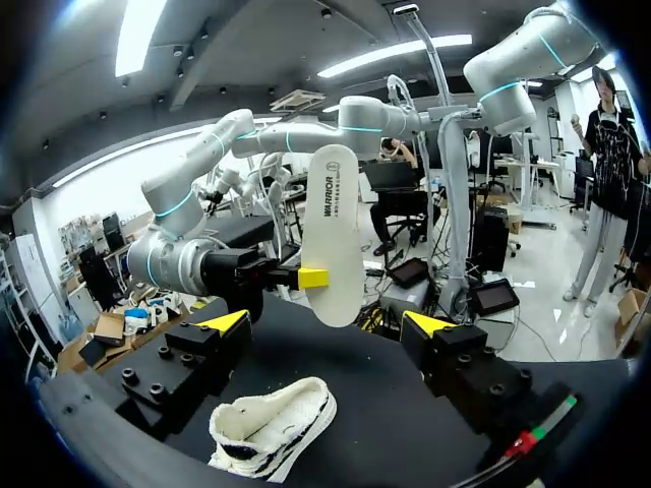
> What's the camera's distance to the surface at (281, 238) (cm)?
211.3 cm
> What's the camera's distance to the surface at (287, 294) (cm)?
174.4 cm
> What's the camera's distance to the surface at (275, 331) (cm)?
45.1 cm
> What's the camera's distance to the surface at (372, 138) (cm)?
52.3 cm
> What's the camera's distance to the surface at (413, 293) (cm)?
110.2 cm
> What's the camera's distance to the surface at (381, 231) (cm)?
209.6 cm
